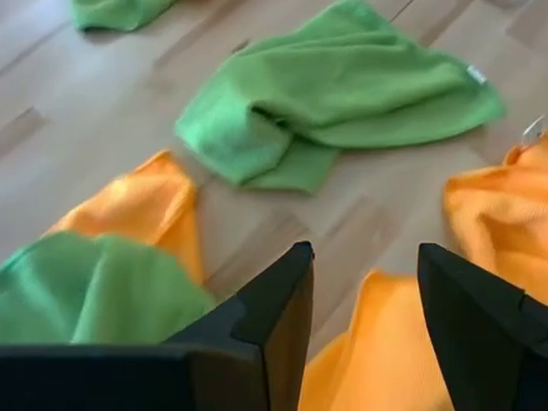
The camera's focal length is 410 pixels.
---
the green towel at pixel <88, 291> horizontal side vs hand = left
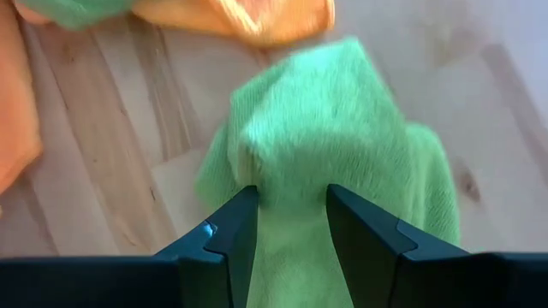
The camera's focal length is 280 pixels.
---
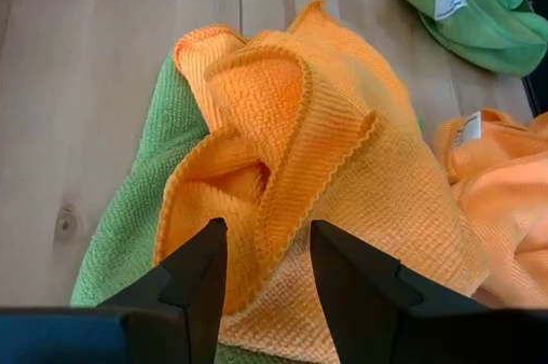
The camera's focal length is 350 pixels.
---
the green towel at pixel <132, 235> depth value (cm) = 14.2
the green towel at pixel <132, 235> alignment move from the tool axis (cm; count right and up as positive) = -5.3, -1.7
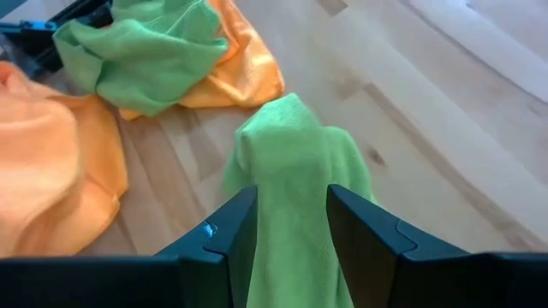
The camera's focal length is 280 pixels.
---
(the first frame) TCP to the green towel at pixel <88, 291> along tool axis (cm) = 10.9
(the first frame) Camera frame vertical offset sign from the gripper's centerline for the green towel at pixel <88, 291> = down
